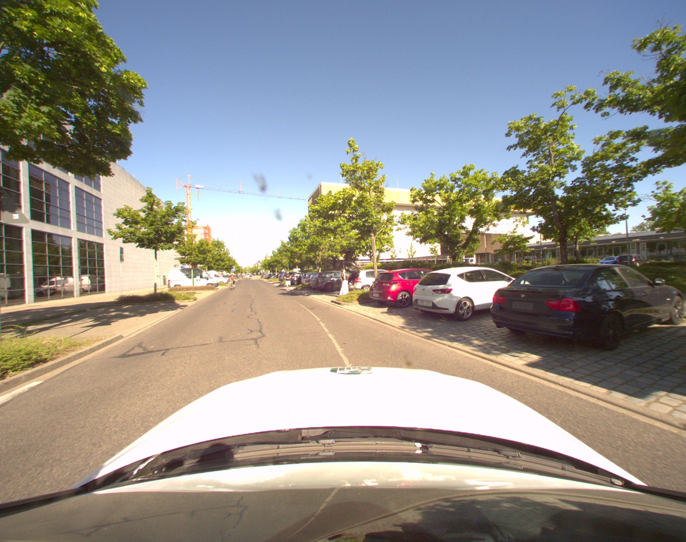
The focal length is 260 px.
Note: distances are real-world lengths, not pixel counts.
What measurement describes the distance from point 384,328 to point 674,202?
28.8 m

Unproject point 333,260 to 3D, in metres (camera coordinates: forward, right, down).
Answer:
(47.35, -2.73, -1.62)

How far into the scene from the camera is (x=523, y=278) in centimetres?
542

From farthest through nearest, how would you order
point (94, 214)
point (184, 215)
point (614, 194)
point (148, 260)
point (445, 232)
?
point (148, 260)
point (94, 214)
point (445, 232)
point (184, 215)
point (614, 194)

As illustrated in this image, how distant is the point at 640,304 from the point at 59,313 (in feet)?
68.0

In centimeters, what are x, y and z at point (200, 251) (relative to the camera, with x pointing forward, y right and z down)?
(2861, -1644, -201)

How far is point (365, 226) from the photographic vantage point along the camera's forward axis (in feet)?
41.1

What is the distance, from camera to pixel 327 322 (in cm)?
788

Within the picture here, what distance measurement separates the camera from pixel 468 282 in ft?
24.3

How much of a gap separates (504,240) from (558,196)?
21.7m

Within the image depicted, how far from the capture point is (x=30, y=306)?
1715 cm

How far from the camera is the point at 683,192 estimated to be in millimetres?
19541

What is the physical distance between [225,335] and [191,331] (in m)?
1.49

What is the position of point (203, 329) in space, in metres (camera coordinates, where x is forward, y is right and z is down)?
(7.56, -4.24, 1.73)

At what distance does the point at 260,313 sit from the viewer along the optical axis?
1016 cm

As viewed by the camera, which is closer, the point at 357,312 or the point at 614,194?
the point at 357,312

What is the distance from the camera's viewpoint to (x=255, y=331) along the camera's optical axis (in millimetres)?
7053

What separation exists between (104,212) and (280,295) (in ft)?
81.9

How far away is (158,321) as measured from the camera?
972 centimetres

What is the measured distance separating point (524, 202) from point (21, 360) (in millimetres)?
18028

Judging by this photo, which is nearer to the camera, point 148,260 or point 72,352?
point 72,352

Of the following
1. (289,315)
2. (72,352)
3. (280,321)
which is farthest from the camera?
(289,315)

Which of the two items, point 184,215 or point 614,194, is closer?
point 614,194
